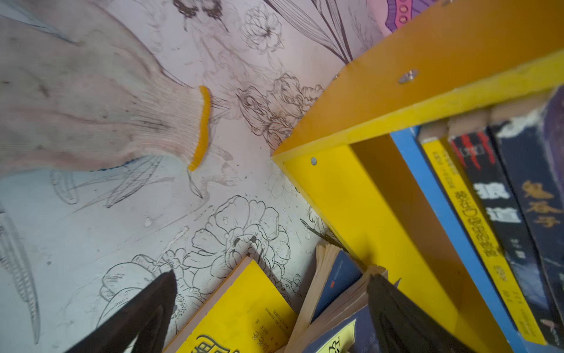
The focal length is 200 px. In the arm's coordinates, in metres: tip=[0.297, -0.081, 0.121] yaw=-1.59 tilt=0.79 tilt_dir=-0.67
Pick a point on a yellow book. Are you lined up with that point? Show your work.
Yellow book: pixel (245, 319)
Spot straight below the gripper: (211, 243)
Gap right in the image ≈ 0.029 m
Gap up in the image ≈ -0.063 m
Image right, in the arm's axes = (cos(yaw), sin(yaw)) = (cos(-1.59), sin(-1.59)) = (-0.019, -1.000)
Image up, in the arm's axes = (-sin(yaw), cos(yaw)) = (1.000, -0.019)
Move = gap right × image right + gap up × image up = 0.029 × (-0.019, -1.000) + (-0.063) × (1.000, -0.019) = (-0.064, -0.028) m
Target = tip + move = (0.297, -0.081) + (-0.064, -0.028) = (0.233, -0.109) m
Distance to move = √((-0.064)² + (-0.028)²) = 0.070 m
Lined up (within 0.02 m)? 0.070 ≥ 0.02, so no
